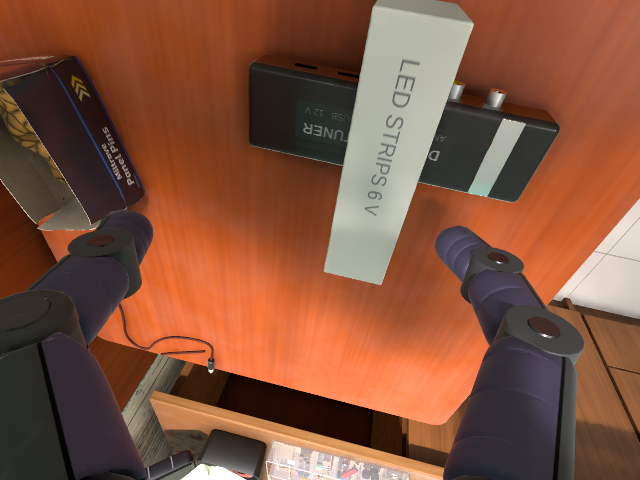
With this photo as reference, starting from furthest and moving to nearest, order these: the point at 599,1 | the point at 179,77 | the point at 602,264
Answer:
the point at 602,264 → the point at 179,77 → the point at 599,1

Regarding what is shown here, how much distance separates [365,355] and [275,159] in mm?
242

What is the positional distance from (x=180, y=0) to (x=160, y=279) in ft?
0.87

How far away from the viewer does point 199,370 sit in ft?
2.72

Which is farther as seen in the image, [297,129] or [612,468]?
[612,468]

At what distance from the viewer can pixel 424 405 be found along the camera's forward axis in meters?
0.43

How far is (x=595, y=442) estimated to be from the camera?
29.11 inches

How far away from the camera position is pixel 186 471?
28.36 inches

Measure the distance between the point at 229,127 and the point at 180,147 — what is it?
0.152ft

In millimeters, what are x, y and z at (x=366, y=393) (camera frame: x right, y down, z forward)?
(58, 192, 436)

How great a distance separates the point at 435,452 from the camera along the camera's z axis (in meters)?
0.69

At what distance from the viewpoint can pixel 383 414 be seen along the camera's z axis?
0.94m

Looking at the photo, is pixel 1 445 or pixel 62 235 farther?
pixel 62 235

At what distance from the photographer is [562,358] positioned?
0.08 meters

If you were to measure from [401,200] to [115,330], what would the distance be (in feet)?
1.49

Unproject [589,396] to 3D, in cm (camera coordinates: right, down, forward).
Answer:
(63.3, 36.7, 81.9)

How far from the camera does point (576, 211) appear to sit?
23.2 centimetres

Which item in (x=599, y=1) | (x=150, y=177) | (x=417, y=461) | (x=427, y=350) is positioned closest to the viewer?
(x=599, y=1)

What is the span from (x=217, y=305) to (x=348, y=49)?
286 mm

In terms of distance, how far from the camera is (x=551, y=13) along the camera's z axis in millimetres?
171

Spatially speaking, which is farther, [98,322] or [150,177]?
[150,177]

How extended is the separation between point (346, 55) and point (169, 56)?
0.11m

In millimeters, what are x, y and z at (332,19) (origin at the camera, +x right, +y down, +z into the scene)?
(7, -120, 191)
